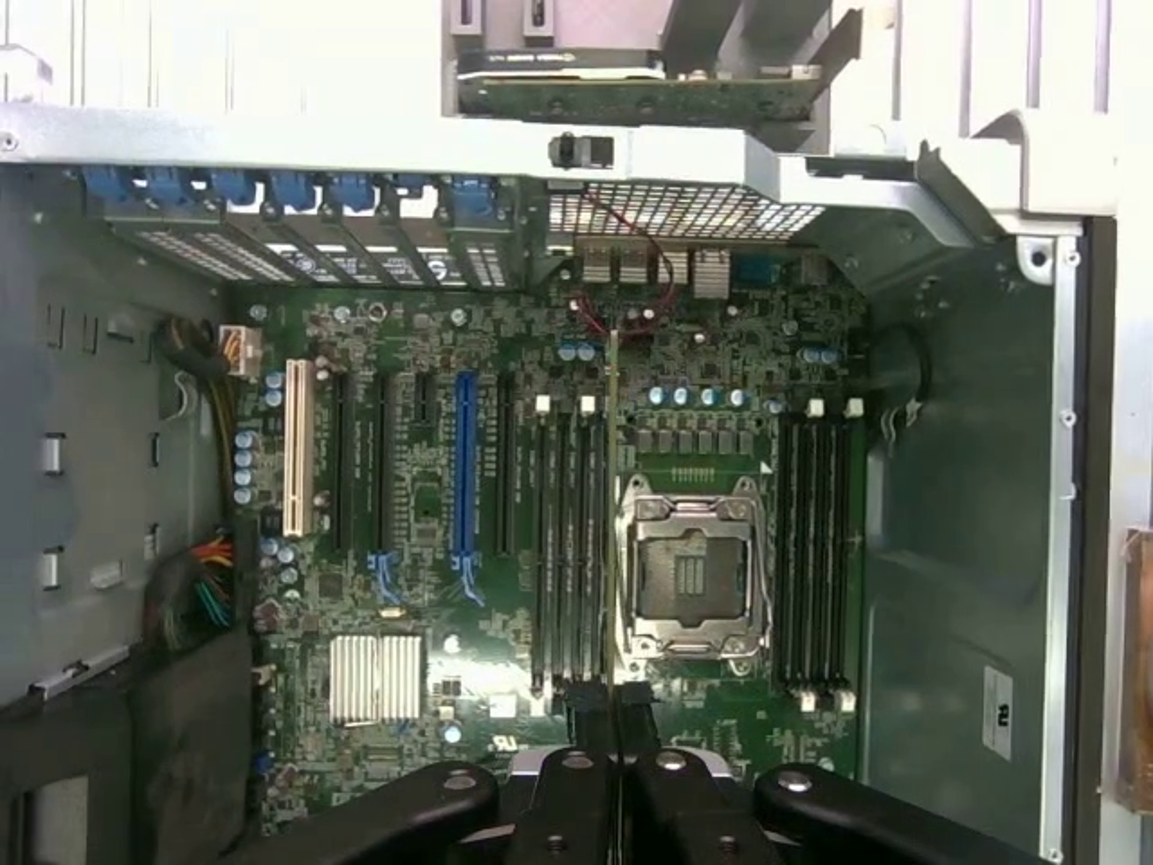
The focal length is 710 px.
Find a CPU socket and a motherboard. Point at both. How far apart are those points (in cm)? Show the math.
CPU socket: at (694, 595), depth: about 36.5 cm
Motherboard: at (514, 503), depth: about 36.3 cm
Difference across the image: about 10.4 cm
Depth difference = 36.5 - 36.3 = 0.2 cm
Distance = sqrt(difference across the image^2 + depth difference^2) = sqrt(10.4^2 + 0.2^2) = 10.4 cm
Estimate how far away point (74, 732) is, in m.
0.23
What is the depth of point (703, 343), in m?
0.37
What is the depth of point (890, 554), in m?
0.35
